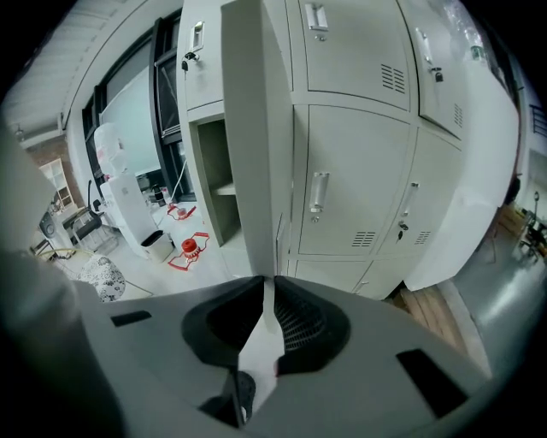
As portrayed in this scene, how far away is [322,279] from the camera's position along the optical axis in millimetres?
476

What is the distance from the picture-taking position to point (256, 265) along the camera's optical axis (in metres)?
0.10

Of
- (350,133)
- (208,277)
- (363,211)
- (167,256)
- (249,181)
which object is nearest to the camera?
(249,181)

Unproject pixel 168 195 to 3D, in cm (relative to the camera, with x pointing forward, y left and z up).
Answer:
(109.4, 104.0, 20.3)

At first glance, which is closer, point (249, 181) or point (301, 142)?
point (249, 181)

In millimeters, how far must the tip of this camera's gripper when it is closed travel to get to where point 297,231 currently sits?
281

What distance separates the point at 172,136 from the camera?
936mm

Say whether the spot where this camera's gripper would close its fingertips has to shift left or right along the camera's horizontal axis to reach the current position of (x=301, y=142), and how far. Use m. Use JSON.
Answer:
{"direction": "right", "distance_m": 0.073}

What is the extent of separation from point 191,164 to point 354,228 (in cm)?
51.9

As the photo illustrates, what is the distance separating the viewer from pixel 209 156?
389mm

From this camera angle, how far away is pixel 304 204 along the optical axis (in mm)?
333

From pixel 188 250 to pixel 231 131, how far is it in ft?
1.84

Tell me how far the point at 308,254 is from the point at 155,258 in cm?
137.9

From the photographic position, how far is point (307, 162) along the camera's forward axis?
0.28m

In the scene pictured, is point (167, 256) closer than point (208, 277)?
No

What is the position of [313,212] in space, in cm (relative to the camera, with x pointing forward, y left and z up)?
(33.9, -11.2, 0.8)

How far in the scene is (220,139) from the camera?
43.7cm

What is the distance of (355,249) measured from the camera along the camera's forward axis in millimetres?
387

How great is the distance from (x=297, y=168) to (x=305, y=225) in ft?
0.53

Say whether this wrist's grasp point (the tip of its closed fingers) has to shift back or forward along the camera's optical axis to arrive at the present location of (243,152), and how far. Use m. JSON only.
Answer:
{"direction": "back", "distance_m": 0.034}

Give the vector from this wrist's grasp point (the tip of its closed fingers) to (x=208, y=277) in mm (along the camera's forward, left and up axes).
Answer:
(456, 301, -251)

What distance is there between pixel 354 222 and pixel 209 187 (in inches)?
18.53

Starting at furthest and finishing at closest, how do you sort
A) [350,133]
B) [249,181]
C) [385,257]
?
1. [385,257]
2. [350,133]
3. [249,181]

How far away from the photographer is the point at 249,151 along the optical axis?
7.3 cm

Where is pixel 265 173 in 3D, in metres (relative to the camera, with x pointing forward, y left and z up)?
(0.079, 0.004, 0.027)

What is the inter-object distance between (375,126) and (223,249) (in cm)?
60.2
